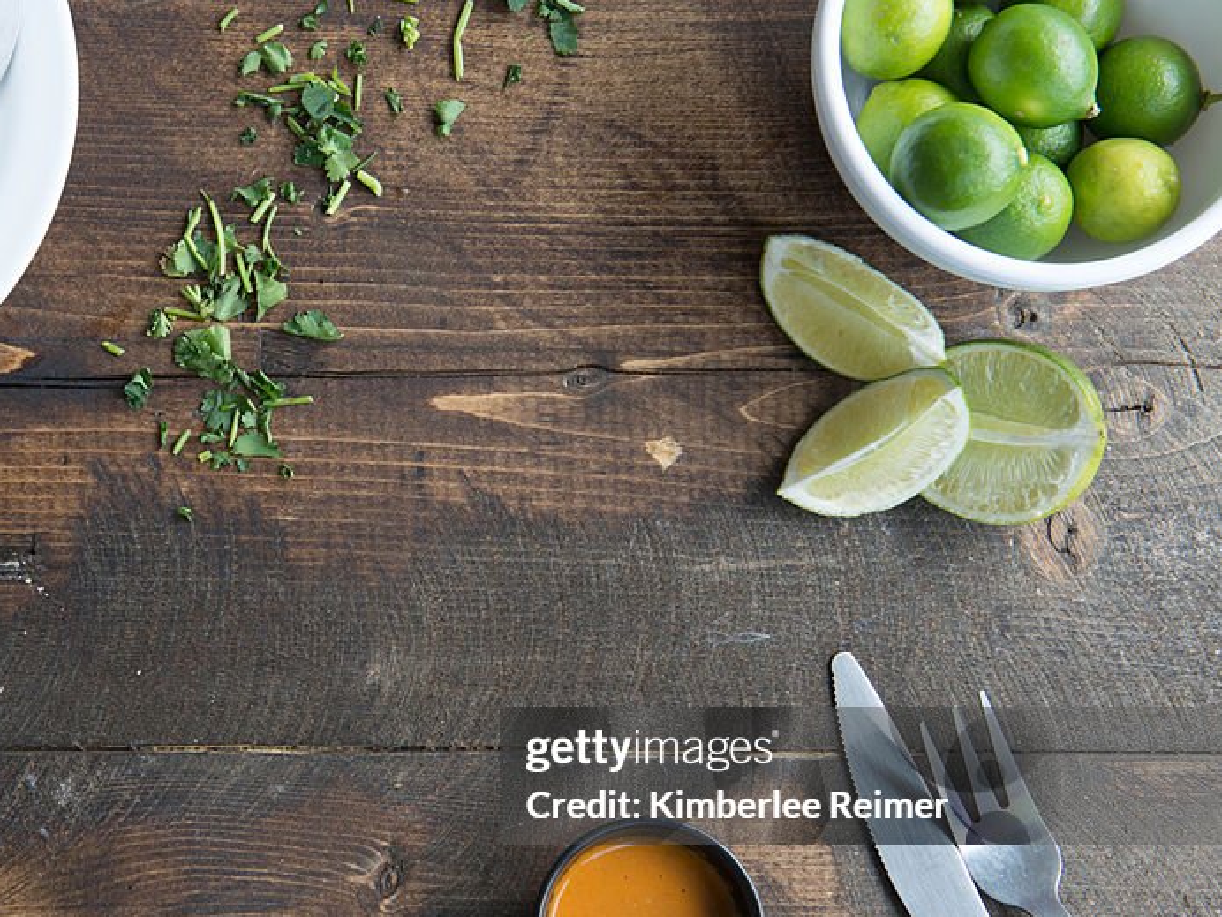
End to end, the lime slice at column 878, row 446 spans about 5.6 centimetres.
From the image, the width of the whole green lime at column 957, row 165 is estimated at 3.5 centimetres.
The lime slice at column 878, row 446 lies at roughly 54.3 centimetres from the camera.
